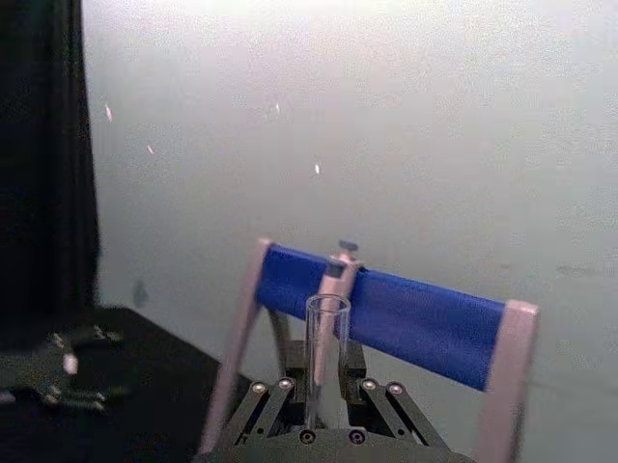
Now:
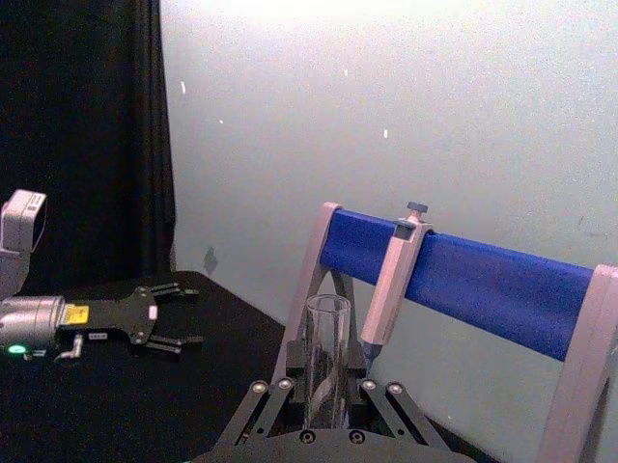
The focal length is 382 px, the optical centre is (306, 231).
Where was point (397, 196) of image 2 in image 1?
[329, 229]
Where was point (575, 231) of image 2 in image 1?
[488, 263]
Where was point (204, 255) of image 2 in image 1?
[132, 288]
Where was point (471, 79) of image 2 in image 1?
[393, 121]
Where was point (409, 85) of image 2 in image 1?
[337, 123]
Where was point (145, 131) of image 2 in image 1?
[64, 158]
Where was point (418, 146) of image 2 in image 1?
[347, 181]
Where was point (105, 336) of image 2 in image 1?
[12, 397]
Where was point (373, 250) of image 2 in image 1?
[307, 287]
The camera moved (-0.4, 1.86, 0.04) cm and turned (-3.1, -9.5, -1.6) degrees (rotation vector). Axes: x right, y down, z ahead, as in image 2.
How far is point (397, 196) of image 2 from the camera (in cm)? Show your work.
In image 1: (329, 229)
Lens distortion: small
With the camera's turn undone = (329, 229) rotated by (3.1, 9.5, 1.6) degrees = (394, 210)
Shift in y = 210 - 196 = 14 px
Pixels from centre = 210 - 231 = -21 px
Depth = (focal length × move down - pixels from centre × move ahead) / shift = (382 × 1.86 - (-21) × 0.04) / 14 = (710.52 - (-0.84)) / 14 = 711.36 / 14 = 50.8 cm
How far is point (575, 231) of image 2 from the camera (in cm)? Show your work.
In image 1: (488, 263)
Lens distortion: small
With the camera's turn undone = (488, 263) rotated by (3.1, 9.5, 1.6) degrees = (572, 251)
Shift in y = 251 - 231 = 20 px
Pixels from centre = 251 - 231 = 20 px
Depth = (focal length × move down - pixels from centre × move ahead) / shift = (382 × 1.86 - 20 × 0.04) / 20 = (710.52 - 0.8) / 20 = 709.72 / 20 = 35.5 cm
